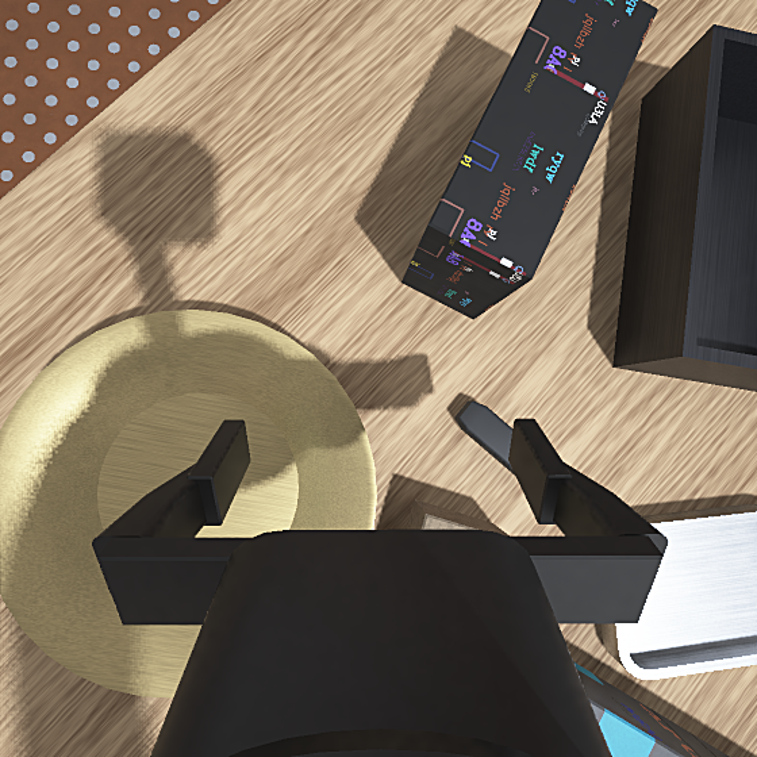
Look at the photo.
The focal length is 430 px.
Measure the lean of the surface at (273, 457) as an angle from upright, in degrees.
Roughly 90°.
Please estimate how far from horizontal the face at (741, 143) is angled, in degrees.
Roughly 0°.
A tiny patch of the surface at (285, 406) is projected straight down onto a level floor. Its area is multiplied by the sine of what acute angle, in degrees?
Roughly 62°.
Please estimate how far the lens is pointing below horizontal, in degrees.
Roughly 84°.
